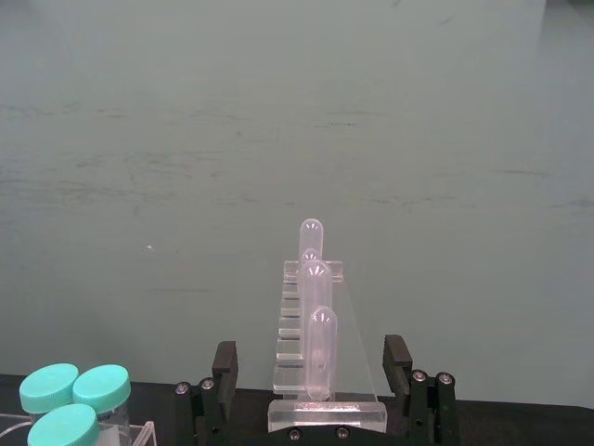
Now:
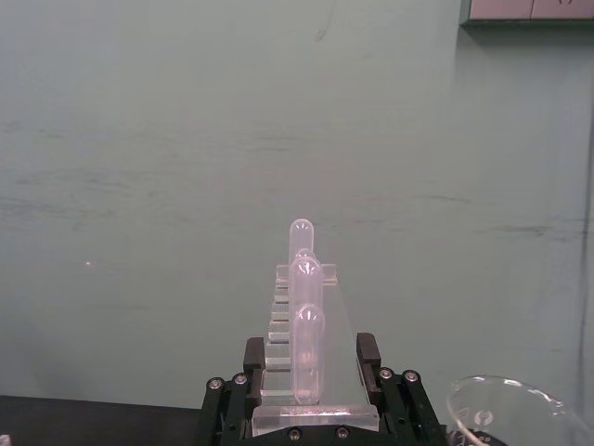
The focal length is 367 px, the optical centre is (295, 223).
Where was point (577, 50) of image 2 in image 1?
out of view
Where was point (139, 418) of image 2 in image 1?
[243, 400]
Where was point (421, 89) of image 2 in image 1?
[501, 59]
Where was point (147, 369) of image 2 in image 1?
[207, 351]
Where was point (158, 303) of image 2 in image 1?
[219, 285]
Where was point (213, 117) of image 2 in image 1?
[280, 93]
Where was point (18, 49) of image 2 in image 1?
[77, 26]
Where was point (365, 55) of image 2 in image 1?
[442, 23]
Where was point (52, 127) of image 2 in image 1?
[112, 107]
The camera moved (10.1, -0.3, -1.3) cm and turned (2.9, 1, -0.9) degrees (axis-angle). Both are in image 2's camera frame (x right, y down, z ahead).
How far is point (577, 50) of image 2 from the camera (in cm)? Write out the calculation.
Same point in image 1: out of view, so can't triangulate
Depth ≈ 54.3 cm
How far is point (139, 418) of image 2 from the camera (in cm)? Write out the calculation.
Same point in image 1: (243, 400)
Lens distortion: small
With the camera's turn undone = (243, 400) rotated by (-2.9, -1, 0.9) degrees = (232, 423)
Disparity in x = 232 − 139 = 93 px
Pixels from centre = 232 − 295 = -63 px
Depth = (focal length × move right − pixels from centre × move ahead) / disparity = (367 × 10.1 − (-63) × (-1.3)) / 93 = (3706.7 − 81.9) / 93 = 3624.8 / 93 = 39.0 cm
